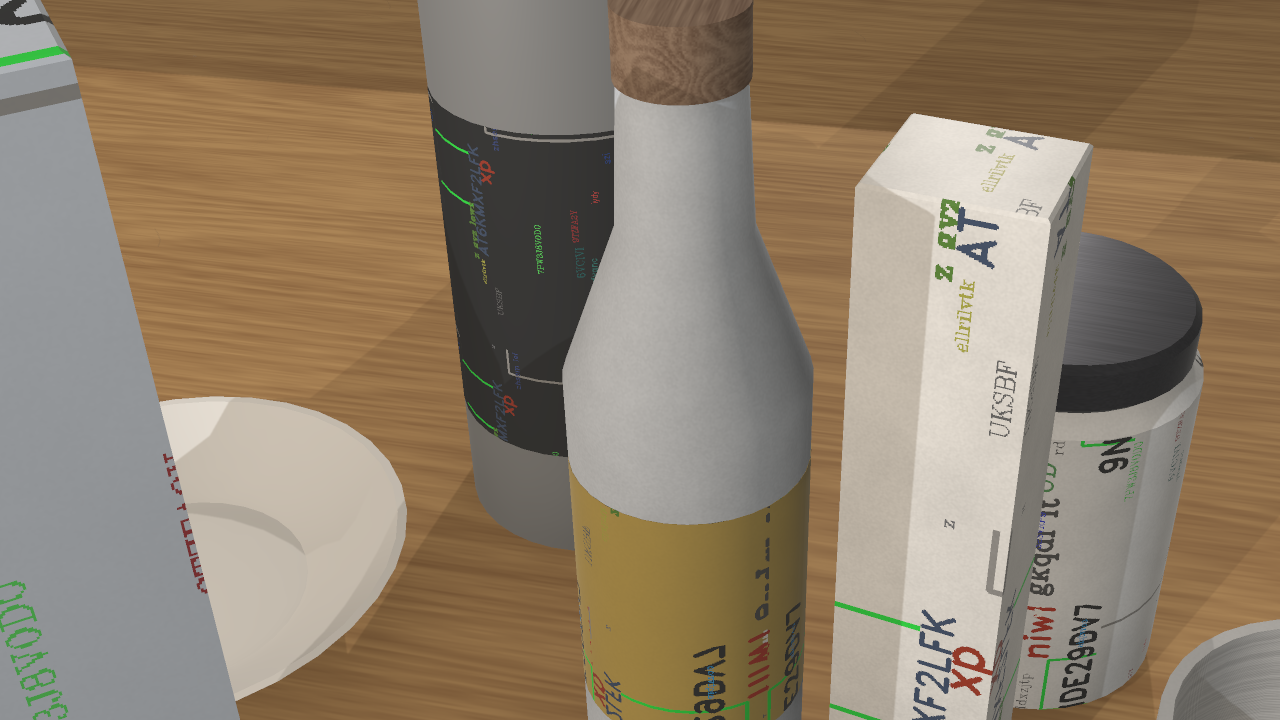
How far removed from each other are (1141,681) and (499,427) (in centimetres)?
21.4

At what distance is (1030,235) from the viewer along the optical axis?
315 mm

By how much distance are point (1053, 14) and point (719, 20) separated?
633 millimetres

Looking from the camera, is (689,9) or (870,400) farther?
(870,400)

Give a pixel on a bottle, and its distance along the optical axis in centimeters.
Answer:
(688, 397), 35.0 centimeters

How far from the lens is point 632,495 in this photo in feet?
1.200

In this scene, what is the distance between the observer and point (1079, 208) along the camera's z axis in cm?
34.1

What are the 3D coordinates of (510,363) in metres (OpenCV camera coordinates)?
(-0.041, 0.001, 0.497)

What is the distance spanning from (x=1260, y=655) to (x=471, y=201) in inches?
9.80

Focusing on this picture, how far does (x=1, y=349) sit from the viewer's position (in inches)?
6.82

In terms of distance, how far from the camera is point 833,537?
53.4cm

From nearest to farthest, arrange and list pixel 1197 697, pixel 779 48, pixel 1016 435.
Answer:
pixel 1016 435
pixel 1197 697
pixel 779 48

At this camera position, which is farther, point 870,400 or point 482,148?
point 482,148

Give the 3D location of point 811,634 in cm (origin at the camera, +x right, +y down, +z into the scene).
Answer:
(5.4, 8.6, 49.7)

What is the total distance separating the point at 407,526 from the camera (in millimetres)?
547

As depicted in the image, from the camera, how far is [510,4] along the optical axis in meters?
0.425

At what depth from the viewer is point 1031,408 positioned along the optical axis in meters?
0.344

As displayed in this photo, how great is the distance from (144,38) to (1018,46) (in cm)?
49.4
